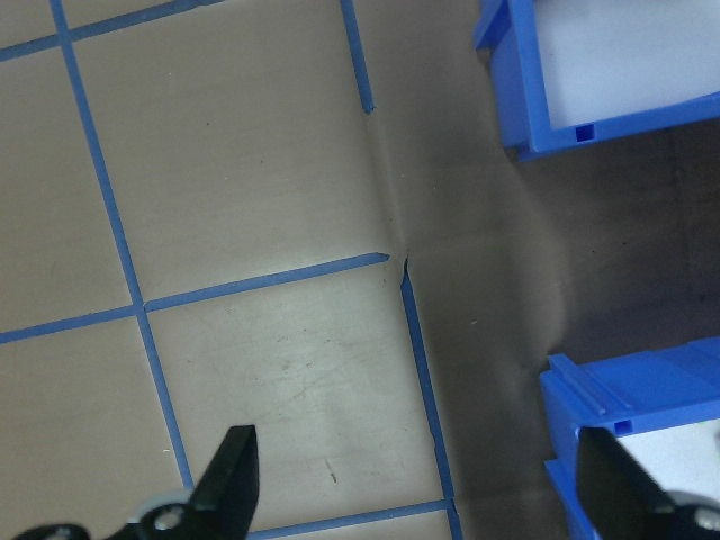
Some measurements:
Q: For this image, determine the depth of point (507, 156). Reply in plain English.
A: Roughly 43.5 centimetres from the viewpoint.
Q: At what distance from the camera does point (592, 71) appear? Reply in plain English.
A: I'd estimate 39.1 centimetres.
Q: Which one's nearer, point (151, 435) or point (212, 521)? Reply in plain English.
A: That's point (212, 521).
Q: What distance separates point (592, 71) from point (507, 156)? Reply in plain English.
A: That's roughly 8.7 centimetres.
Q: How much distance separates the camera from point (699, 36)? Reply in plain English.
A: Maybe 38.2 centimetres.
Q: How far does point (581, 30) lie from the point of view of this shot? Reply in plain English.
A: Approximately 38.8 centimetres.
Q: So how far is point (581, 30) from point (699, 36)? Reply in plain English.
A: I get 8.6 centimetres.
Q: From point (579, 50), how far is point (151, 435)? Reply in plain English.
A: 49.5 centimetres
